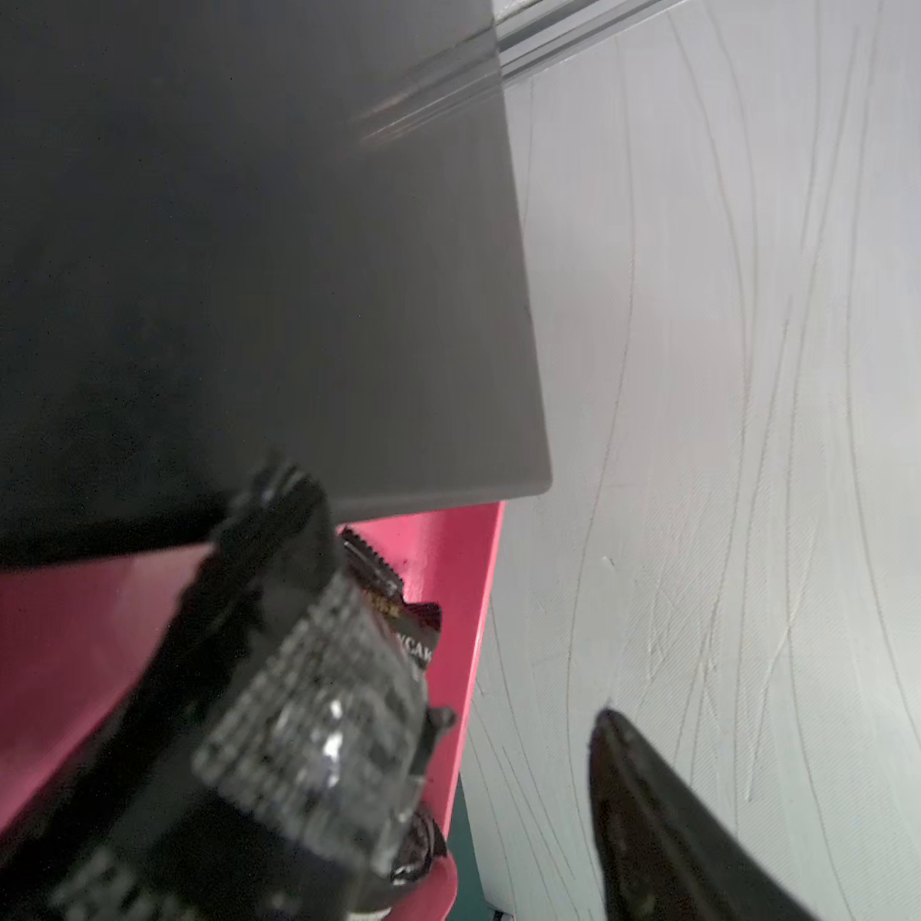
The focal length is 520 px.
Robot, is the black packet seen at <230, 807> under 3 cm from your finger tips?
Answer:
No
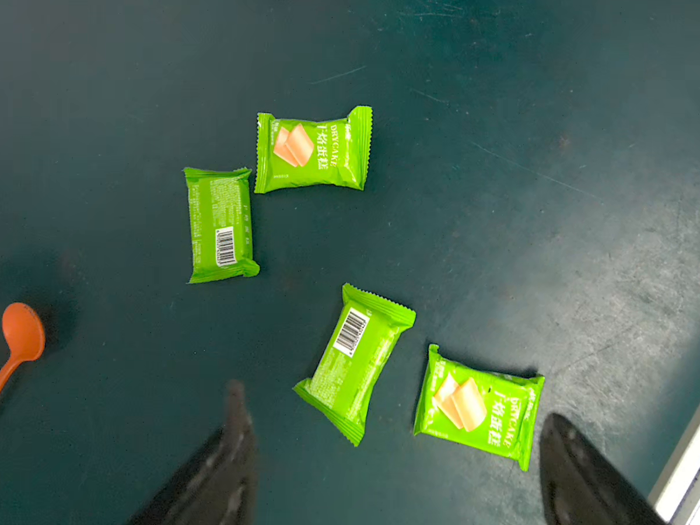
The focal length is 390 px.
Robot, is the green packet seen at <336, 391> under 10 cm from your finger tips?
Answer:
No
